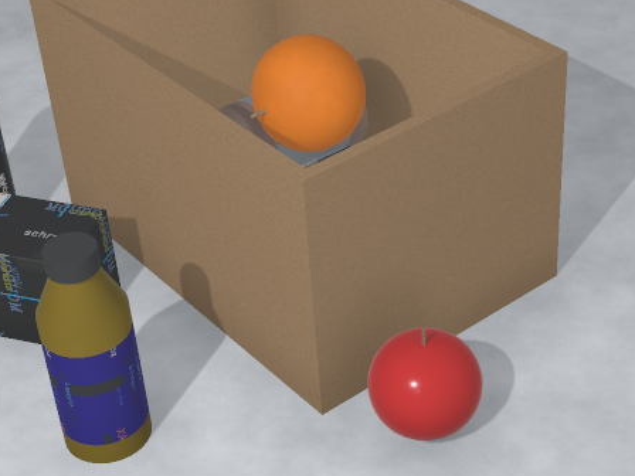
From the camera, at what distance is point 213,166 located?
0.816 metres

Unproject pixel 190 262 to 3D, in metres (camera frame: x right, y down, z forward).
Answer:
(-0.082, 0.016, 0.902)

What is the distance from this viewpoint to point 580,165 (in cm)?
103.5

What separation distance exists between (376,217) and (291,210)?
0.180 ft

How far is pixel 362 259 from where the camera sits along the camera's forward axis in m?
0.796

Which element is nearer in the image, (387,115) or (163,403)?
(163,403)

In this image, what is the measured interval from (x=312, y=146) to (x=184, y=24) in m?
0.184

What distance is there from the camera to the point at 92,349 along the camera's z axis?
76.6 cm

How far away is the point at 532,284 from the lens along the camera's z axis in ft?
3.008

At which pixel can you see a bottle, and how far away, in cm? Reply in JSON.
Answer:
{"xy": [91, 353], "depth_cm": 76.8}

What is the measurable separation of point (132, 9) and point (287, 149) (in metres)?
0.155

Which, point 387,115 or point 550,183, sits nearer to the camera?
point 550,183

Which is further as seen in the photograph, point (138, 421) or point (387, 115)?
point (387, 115)

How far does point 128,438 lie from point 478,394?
20.5 centimetres

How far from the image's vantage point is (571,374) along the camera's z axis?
852 mm

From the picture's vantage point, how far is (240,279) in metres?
0.851

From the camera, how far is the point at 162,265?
0.943 m

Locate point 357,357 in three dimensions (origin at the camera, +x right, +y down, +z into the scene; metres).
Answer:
(0.024, 0.072, 0.835)
